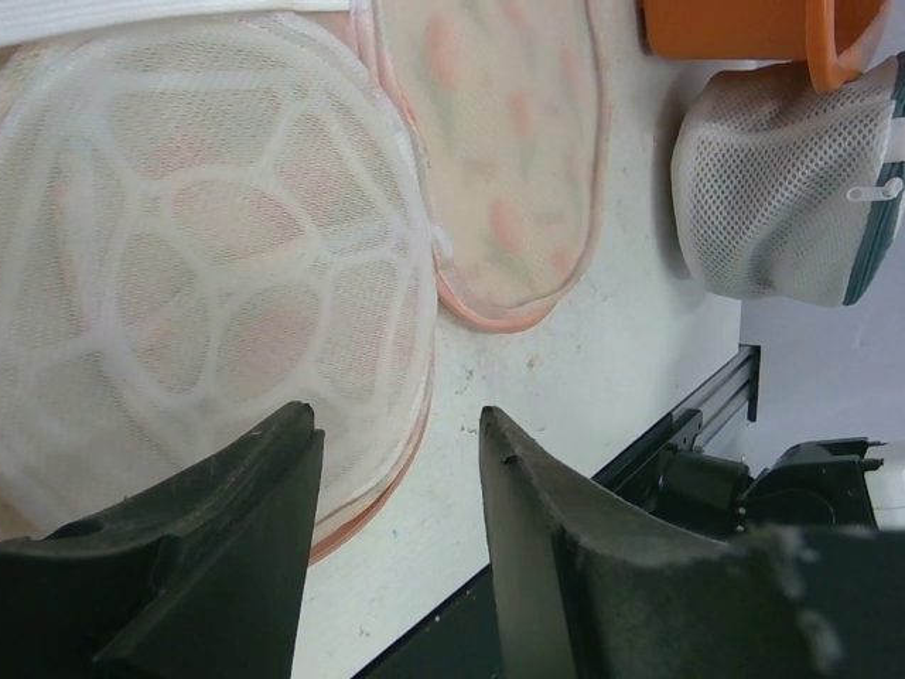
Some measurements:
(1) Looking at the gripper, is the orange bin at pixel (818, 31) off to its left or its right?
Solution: For the orange bin at pixel (818, 31), it's right.
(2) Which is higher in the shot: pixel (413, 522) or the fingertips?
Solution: The fingertips are higher in the shot.
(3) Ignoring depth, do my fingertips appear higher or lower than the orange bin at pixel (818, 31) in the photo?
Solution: The fingertips are lower in the photo.
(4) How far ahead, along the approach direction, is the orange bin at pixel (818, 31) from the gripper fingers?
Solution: 23.3 centimeters in the pointing direction.
